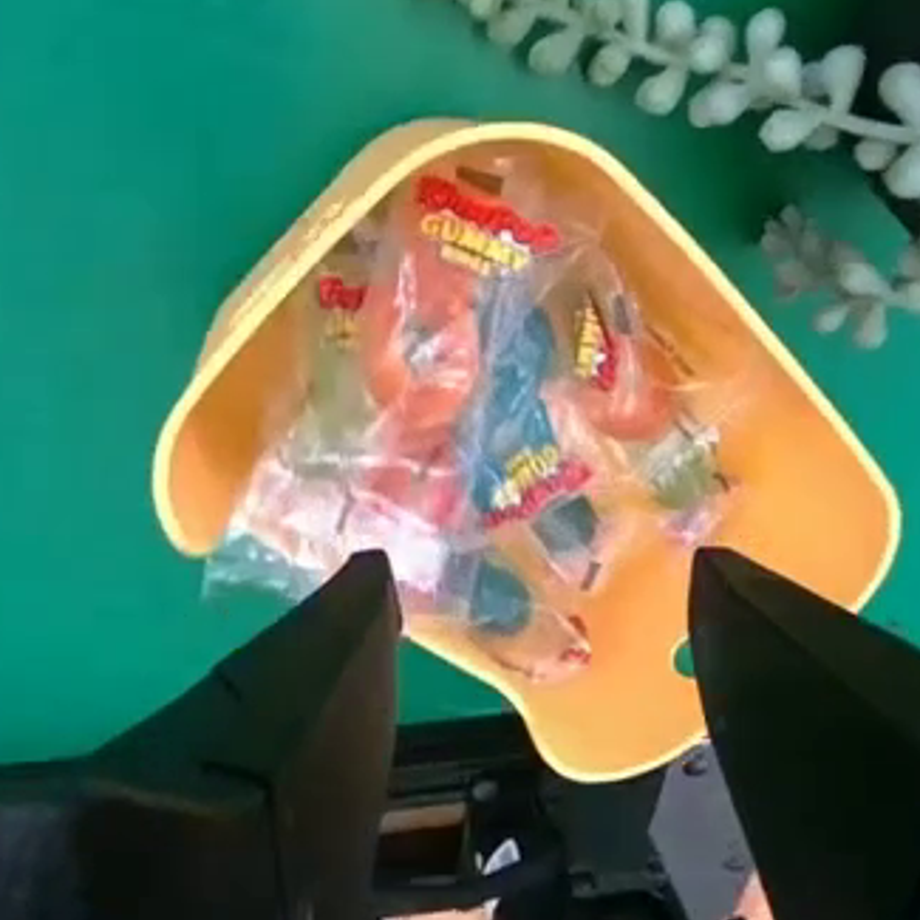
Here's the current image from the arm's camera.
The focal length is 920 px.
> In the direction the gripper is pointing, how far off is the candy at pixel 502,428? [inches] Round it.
3 inches.
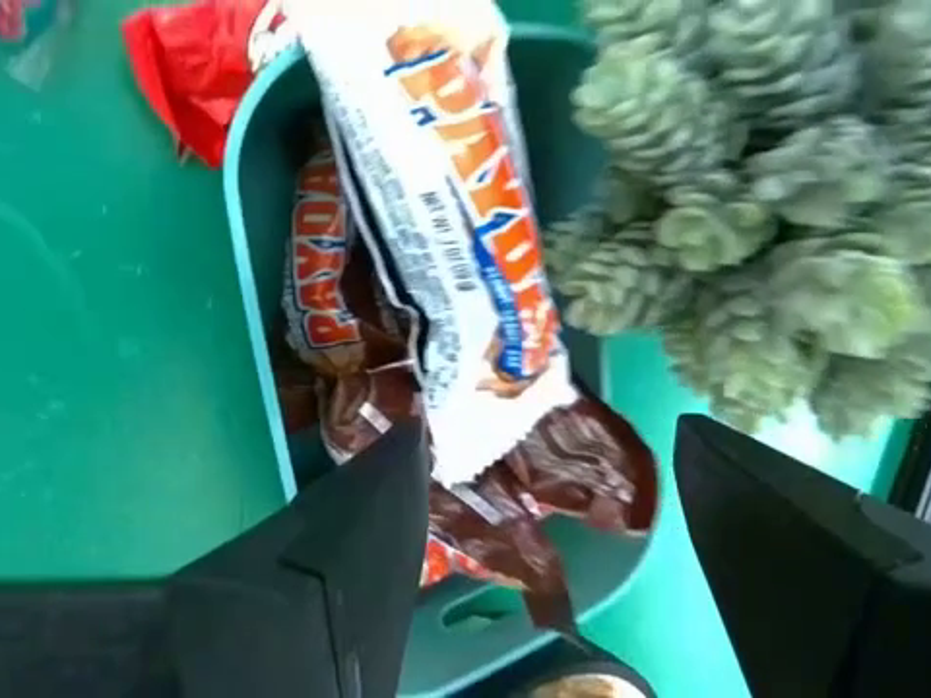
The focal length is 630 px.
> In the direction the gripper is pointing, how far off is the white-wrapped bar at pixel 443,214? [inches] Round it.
1 inch.
